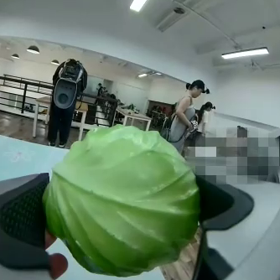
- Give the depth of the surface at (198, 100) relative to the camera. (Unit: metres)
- Its depth is about 5.05 meters.
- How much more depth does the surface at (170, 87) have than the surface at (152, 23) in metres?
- It's 2.91 meters deeper.
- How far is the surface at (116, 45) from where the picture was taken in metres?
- 2.57 meters or so.
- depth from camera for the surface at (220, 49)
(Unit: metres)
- I'd estimate 3.01 meters.
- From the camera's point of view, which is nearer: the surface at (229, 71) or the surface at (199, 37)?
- The surface at (199, 37) is closer to the camera.
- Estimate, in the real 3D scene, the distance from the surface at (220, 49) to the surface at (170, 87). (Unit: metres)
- Looks like 2.79 meters.
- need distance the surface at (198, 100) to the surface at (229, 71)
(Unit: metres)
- approx 1.71 meters
